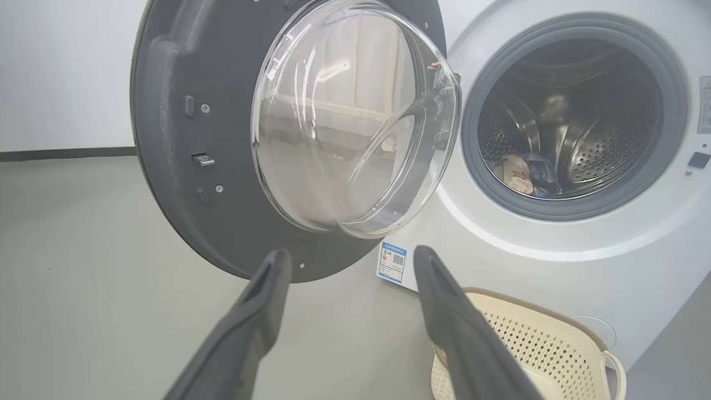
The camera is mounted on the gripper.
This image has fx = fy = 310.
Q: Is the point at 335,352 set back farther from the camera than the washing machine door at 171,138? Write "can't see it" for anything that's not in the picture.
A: yes
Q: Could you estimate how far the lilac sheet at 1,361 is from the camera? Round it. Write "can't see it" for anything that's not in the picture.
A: can't see it
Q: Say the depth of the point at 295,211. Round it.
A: 34 cm
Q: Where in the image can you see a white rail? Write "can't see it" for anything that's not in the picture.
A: can't see it
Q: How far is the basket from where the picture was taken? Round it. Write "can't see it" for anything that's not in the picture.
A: 58 cm
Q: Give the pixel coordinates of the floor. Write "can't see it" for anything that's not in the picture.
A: 83,309
